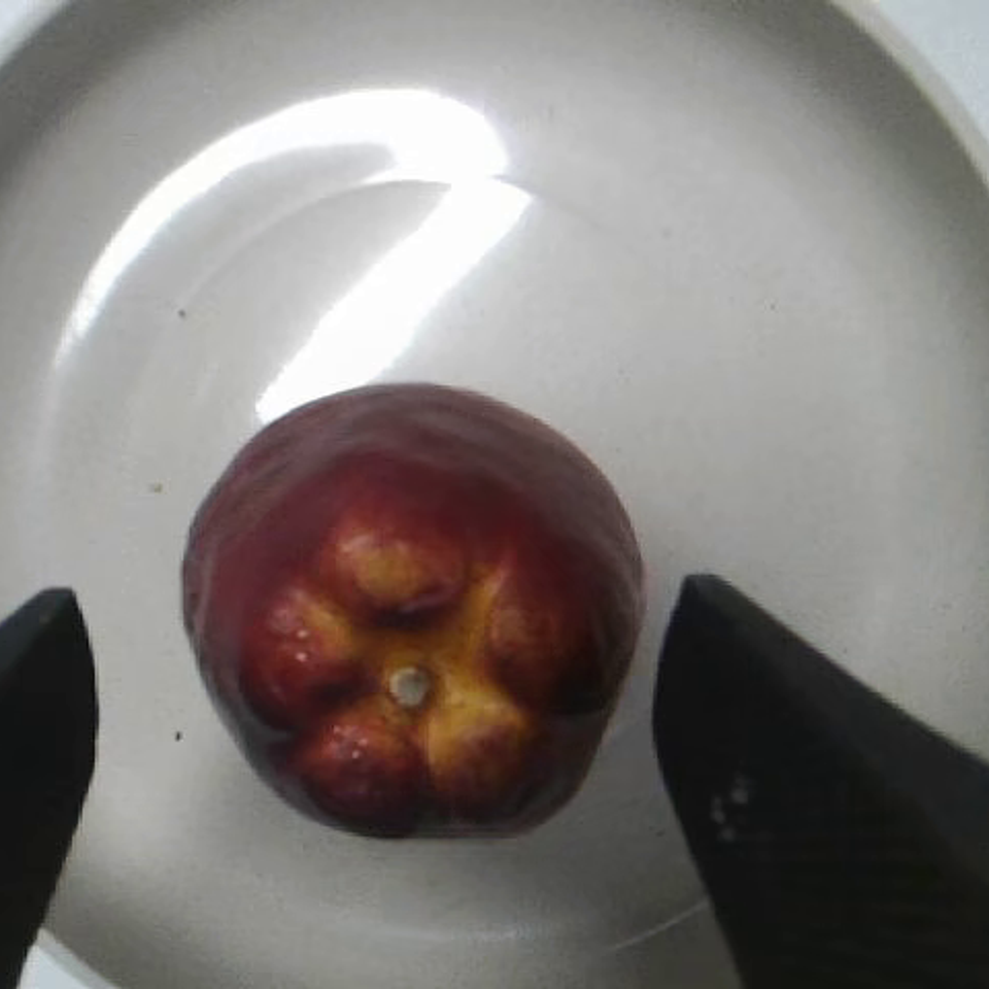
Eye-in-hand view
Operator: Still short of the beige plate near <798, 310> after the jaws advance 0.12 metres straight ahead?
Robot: no
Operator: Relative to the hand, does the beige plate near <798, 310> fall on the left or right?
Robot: right
